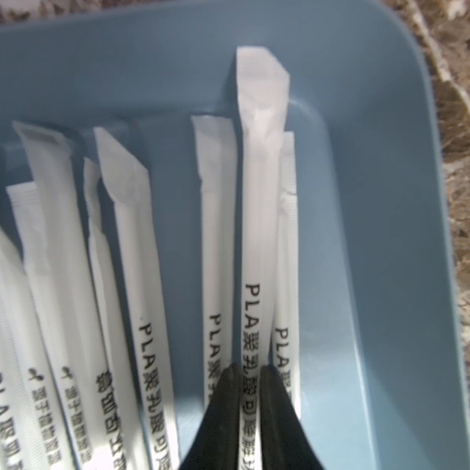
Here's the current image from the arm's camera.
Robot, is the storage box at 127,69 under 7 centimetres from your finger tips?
no

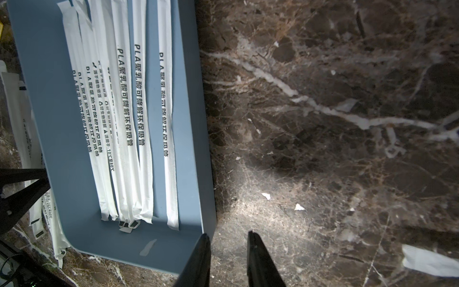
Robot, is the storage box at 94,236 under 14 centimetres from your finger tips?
no

